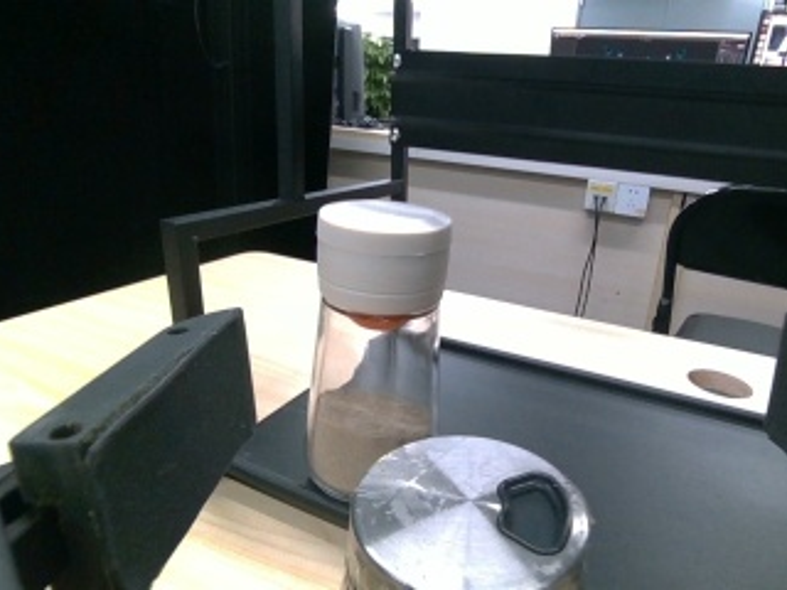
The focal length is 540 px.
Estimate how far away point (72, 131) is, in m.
1.19
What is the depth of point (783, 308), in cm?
149.1
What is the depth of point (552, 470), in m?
0.14
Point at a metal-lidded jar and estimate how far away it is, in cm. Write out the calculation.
Location: (468, 512)
Endpoints: (350, 513), (586, 513)
Size in pixels = 586 - 350 = 236 px
Actual size ~ 5.5 cm
Distance = focal length * actual size / size in pixels = 540 * 5.5 / 236 = 12.6 cm
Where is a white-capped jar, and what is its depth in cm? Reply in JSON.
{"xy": [384, 239], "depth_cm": 20.8}
